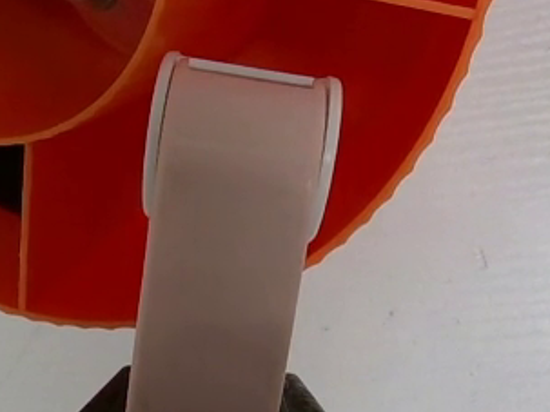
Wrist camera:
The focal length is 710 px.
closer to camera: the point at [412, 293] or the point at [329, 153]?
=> the point at [329, 153]
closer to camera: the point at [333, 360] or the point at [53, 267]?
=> the point at [53, 267]
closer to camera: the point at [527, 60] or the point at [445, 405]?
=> the point at [527, 60]
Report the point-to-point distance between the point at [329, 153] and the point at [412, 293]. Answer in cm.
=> 14 cm
